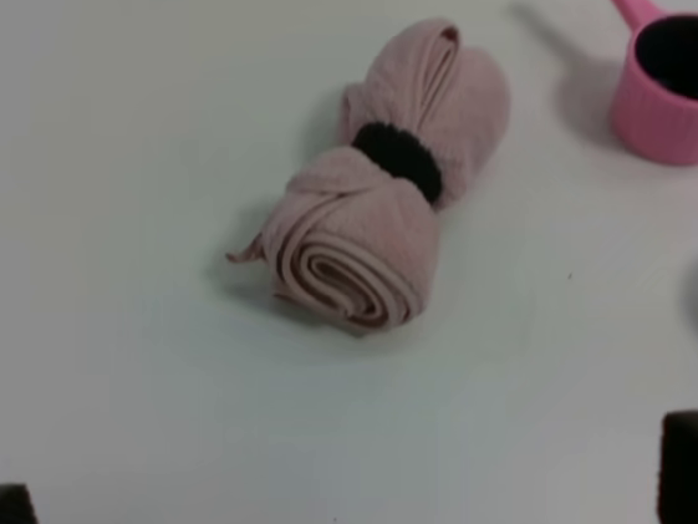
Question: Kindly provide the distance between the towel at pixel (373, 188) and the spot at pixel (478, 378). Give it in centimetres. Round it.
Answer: roughly 12 cm

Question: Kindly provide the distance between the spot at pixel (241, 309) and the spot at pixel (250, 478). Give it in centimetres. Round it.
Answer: roughly 10 cm

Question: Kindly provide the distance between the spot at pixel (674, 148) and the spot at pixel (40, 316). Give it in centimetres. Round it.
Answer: roughly 41 cm

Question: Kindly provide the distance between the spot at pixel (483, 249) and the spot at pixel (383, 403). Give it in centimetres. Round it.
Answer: roughly 12 cm

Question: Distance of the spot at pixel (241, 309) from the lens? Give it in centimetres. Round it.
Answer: Somewhere near 45 cm.

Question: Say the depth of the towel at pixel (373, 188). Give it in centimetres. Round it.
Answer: Roughly 42 cm from the viewpoint.

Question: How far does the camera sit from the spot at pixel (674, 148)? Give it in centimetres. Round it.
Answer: Depth: 50 cm.

